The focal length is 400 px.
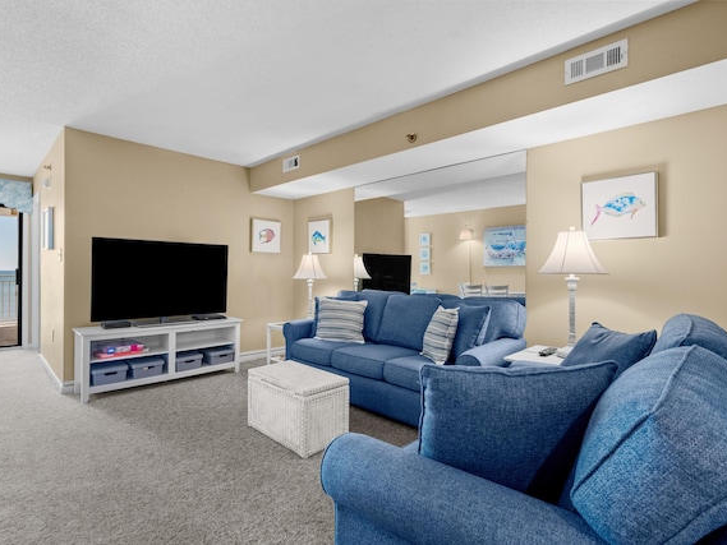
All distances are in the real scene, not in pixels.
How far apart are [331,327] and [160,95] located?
8.00ft

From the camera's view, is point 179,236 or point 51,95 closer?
point 51,95

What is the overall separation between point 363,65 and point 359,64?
1.2 inches

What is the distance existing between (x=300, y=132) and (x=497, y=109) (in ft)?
6.41

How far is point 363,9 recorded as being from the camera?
83.4 inches

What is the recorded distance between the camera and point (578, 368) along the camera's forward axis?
1.03 m

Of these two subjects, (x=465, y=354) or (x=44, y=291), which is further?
(x=44, y=291)

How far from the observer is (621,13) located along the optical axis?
2153 millimetres

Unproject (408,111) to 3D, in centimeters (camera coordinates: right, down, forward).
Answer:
(38, -138, 342)

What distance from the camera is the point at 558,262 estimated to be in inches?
108

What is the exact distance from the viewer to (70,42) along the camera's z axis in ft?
7.78

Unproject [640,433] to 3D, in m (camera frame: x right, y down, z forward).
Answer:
(0.48, 0.28, 0.70)

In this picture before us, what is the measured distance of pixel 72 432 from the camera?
2869 mm

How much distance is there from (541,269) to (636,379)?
221cm

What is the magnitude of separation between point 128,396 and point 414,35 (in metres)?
3.84

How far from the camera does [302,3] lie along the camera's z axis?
207 centimetres

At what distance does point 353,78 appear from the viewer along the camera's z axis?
286 centimetres

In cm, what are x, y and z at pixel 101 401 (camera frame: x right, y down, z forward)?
(-239, 117, 354)

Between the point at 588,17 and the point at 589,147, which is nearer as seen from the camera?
the point at 588,17

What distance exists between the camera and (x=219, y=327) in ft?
14.4

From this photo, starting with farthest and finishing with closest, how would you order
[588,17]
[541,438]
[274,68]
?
[274,68]
[588,17]
[541,438]

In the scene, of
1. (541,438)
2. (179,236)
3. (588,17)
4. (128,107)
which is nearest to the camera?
(541,438)

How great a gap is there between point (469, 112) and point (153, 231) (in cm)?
350
